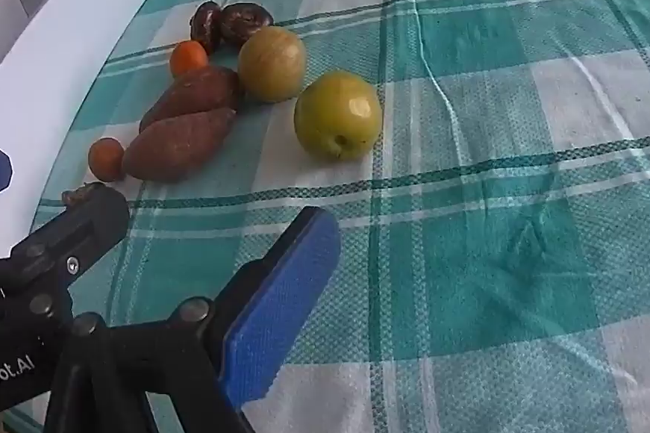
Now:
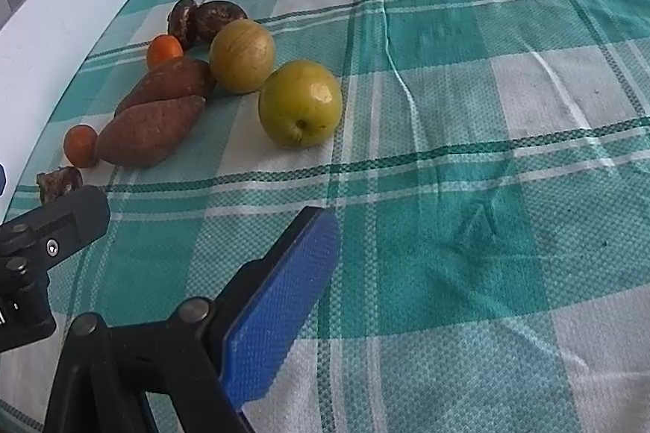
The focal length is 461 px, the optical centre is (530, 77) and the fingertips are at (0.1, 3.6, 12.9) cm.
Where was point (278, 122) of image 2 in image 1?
[316, 138]
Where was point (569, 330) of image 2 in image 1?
[618, 346]
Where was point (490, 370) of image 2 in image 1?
[544, 388]
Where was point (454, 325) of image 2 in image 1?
[507, 344]
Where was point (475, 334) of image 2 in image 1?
[528, 353]
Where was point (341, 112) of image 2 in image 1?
[380, 124]
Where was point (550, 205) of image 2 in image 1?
[598, 221]
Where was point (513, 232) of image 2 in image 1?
[562, 249]
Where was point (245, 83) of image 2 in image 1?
[277, 92]
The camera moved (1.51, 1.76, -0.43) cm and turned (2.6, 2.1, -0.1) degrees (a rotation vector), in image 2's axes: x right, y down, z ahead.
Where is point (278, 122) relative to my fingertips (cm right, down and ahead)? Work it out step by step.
In image 1: (316, 138)
Lens distortion: large, but it has little effect on this depth
Without the rotation = (316, 138) rotated by (-2.6, -2.1, 0.1) degrees = (293, 160)
Parallax in y = 160 - 122 = 38 px
Pixels from centre = 160 - 77 = 83 px
Depth = (focal length * move down - pixels from centre * move ahead) / parallax = (461 * 1.76 - 83 * (-0.43)) / 38 = (811.36 - (-35.69)) / 38 = 847.05 / 38 = 22.3 cm
Right of the camera ≈ -13.8 cm
Down from the camera ≈ 2.5 cm
Offset = (right, down, depth) - fingertips = (-13.8, 2.5, 22.3) - (0.1, 3.6, 12.9) = (-13.9, -1.1, 9.4) cm
Between the fingers? no
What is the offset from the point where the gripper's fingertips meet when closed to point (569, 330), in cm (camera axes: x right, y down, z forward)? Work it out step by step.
In image 1: (618, 346)
Lens distortion: too large to triangulate
Depth ≈ 16.8 cm
Right of the camera ≈ 1.6 cm
Down from the camera ≈ 10.4 cm
Offset = (right, down, depth) - fingertips = (1.6, 10.4, 16.8) - (0.1, 3.6, 12.9) = (1.5, 6.8, 3.9) cm
Between the fingers? no
